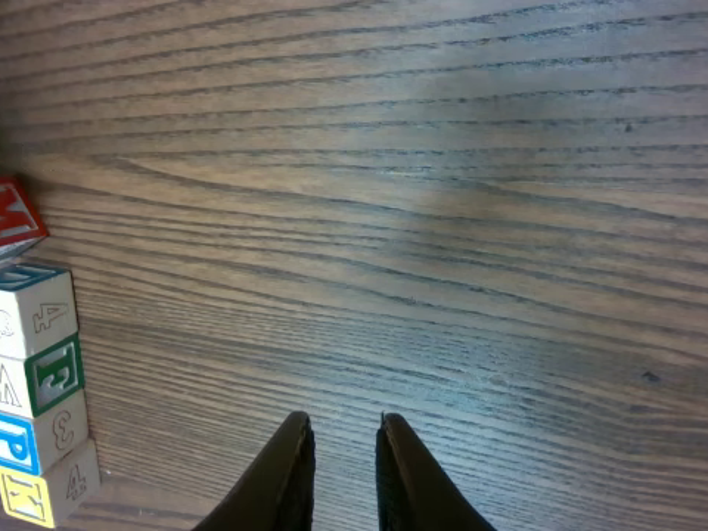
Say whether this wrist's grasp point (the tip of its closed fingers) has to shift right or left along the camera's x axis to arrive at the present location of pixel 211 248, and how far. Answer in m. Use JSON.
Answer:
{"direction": "left", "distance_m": 0.054}

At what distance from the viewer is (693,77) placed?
0.134m

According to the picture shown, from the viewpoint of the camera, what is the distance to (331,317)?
185 mm

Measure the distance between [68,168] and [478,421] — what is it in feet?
0.638

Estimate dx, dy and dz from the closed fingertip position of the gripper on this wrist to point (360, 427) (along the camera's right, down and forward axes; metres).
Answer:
(0.005, 0.032, 0.101)

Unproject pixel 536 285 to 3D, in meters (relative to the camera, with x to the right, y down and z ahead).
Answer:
(0.061, 0.007, 0.162)

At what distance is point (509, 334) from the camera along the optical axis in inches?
6.65

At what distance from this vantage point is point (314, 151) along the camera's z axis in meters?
0.167

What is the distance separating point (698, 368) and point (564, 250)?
0.058m

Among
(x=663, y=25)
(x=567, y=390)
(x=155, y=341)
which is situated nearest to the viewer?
(x=663, y=25)

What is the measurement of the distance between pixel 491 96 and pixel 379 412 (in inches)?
4.86

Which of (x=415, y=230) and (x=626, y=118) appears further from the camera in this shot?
(x=415, y=230)

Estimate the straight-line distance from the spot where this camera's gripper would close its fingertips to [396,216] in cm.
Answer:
9.0

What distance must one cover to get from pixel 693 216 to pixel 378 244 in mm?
97

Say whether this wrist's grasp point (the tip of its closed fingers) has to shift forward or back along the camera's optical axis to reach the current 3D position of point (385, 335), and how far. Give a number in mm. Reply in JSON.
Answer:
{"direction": "forward", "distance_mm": 86}

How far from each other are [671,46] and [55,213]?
0.764ft

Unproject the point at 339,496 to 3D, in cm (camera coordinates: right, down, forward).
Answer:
(-0.6, 10.1, 20.9)

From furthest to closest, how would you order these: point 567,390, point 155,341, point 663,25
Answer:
1. point 155,341
2. point 567,390
3. point 663,25

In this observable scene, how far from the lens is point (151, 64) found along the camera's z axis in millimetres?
173

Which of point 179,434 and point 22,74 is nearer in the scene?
point 22,74

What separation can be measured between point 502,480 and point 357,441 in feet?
0.191

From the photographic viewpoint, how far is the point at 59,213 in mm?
204

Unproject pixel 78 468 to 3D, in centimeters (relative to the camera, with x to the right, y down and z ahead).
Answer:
(-13.7, 10.1, 23.3)

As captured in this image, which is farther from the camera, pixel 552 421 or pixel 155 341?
pixel 155 341

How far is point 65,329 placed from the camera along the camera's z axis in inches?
8.45

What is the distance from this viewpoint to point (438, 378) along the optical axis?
18.1 centimetres

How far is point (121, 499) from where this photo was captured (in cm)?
24.8
